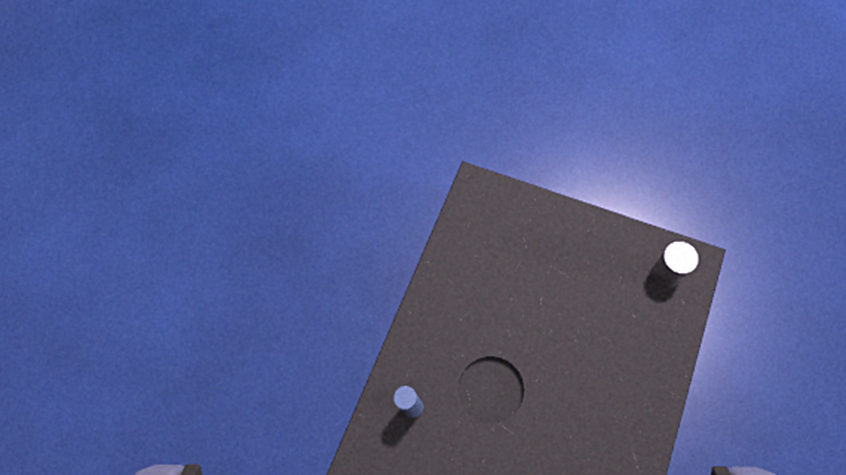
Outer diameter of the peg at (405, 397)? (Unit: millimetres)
about 6 mm
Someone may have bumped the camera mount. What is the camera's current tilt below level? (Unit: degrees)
about 69°
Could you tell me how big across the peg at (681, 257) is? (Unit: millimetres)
about 10 mm
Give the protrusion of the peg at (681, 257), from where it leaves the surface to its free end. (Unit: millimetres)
about 17 mm
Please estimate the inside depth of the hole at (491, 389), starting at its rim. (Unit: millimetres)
about 3 mm
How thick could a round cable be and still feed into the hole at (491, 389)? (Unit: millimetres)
about 22 mm
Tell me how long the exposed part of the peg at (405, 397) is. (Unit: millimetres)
about 27 mm
